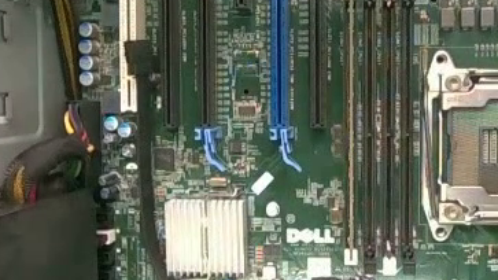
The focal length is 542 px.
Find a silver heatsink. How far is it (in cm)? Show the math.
Position in the image: (206, 236)
Edge pixels: (166, 237), (246, 237)
Apparent size = 246 - 166 = 80 px
Real size ≈ 4.4 cm
Distance = focal length · real size / apparent size = 542 · 4.4 / 80 = 29.8 cm
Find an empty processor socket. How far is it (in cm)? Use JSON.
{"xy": [491, 141], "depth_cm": 29.1}
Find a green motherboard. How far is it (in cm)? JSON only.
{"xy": [324, 181], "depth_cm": 30.1}
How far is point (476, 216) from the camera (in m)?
0.291
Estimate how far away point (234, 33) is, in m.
0.302
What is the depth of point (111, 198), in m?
0.307
